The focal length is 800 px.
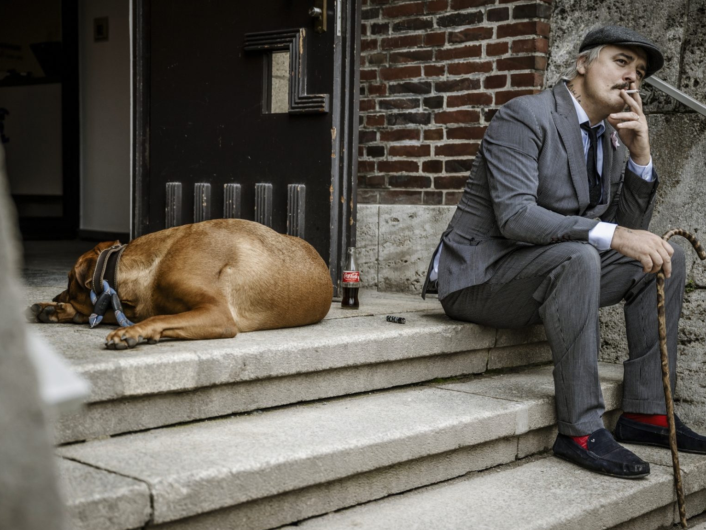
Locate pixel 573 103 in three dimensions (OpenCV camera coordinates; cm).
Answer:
(89, -65, 326)

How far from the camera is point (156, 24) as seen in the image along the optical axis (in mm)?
4209

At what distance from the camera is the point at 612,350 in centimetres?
404

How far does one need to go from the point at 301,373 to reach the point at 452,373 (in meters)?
0.87

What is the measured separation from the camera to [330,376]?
284 cm

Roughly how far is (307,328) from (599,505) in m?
1.23

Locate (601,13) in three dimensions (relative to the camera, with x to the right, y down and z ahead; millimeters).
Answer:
(1247, -1264, 4044)

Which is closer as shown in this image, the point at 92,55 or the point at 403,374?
the point at 403,374

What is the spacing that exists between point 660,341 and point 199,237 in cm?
181

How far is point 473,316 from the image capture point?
132 inches

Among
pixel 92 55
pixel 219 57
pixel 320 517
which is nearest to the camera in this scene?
pixel 320 517

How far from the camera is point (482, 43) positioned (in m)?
4.33

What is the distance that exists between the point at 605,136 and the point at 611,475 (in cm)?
144

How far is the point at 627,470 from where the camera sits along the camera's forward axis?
2.78 m

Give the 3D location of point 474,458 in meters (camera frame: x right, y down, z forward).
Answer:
(0.43, 0.68, 2.81)

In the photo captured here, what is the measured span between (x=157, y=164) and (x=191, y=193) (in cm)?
26

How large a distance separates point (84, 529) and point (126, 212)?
5.74 m

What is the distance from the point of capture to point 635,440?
10.7ft

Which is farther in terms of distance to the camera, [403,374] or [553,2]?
[553,2]

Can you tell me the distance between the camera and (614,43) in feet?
10.6

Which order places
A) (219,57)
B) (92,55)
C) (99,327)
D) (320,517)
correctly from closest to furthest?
(320,517), (99,327), (219,57), (92,55)

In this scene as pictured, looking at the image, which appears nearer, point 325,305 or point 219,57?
point 325,305

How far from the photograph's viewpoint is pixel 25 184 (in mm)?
8247
